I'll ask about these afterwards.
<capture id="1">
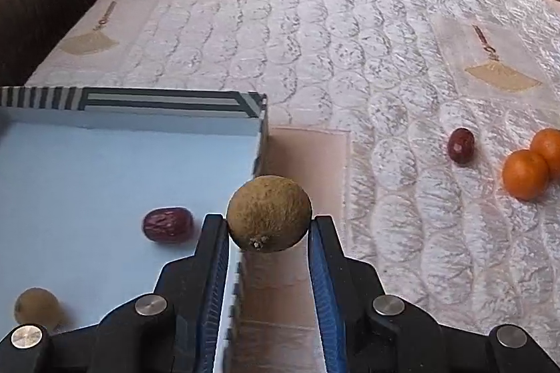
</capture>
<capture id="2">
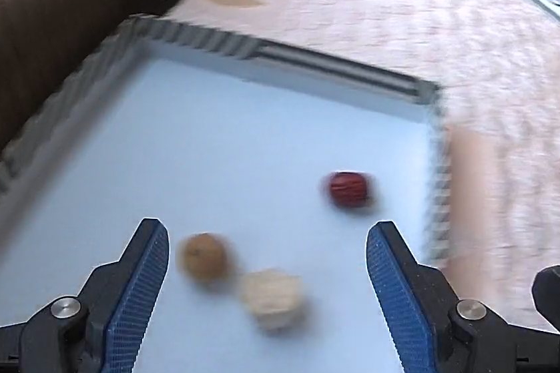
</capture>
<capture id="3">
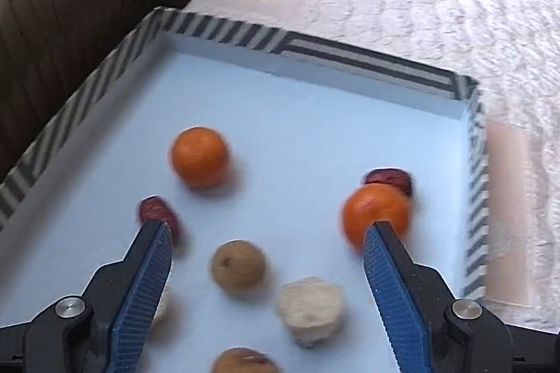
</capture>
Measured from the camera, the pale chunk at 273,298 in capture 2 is 0.17 metres away.
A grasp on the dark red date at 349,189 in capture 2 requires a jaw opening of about 0.03 metres.
